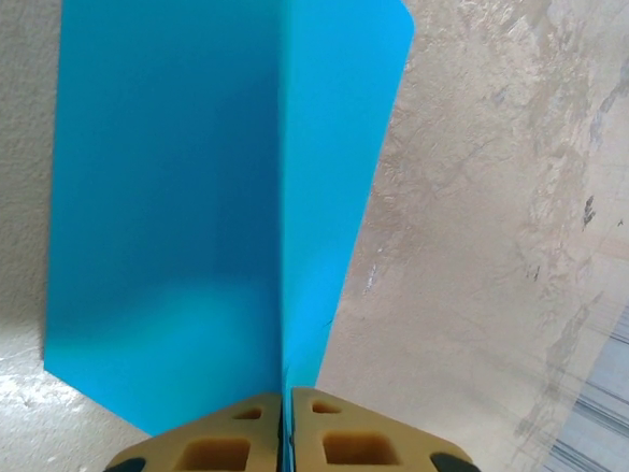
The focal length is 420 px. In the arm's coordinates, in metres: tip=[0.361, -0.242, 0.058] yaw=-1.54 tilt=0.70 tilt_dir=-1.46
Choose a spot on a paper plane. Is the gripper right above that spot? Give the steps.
Paper plane: at (177, 213)
Where the gripper would land: (212, 345)
Gap right in the image ≈ -0.004 m
Gap up in the image ≈ 0.037 m
Image right, in the arm's axes = (cos(yaw), sin(yaw)) = (cos(-1.54), sin(-1.54)) = (0.031, -1.000)
Image up, in the arm's axes = (-sin(yaw), cos(yaw)) = (1.000, 0.031)
Move = gap right × image right + gap up × image up = -0.004 × (0.031, -1.000) + 0.037 × (1.000, 0.031) = (0.037, 0.005) m
Goal = tip + move = (0.361, -0.242) + (0.037, 0.005) = (0.398, -0.237) m
Length of the move = √(0.037² + 0.005²) = 0.037 m
Lined up (within 0.02 m)? 0.037 ≥ 0.02, so no
